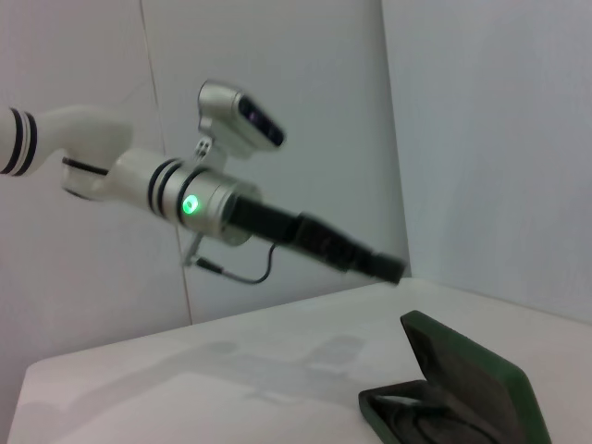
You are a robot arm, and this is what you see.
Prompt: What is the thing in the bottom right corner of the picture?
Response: An open dark green case

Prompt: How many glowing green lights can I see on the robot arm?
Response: Just one

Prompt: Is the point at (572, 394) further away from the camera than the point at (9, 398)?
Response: No.

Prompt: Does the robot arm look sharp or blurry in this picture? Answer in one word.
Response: Blurry

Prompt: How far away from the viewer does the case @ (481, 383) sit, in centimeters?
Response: 37.2 cm.

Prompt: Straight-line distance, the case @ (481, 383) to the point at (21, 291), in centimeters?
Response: 62.8 cm.

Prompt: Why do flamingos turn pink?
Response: Flamingos turn pink because of pigments called carotenoids in the algae and shrimp they eat.

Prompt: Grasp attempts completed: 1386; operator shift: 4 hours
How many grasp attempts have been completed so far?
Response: 1386 grasp attempts

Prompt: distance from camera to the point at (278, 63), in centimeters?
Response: 86.9 cm.

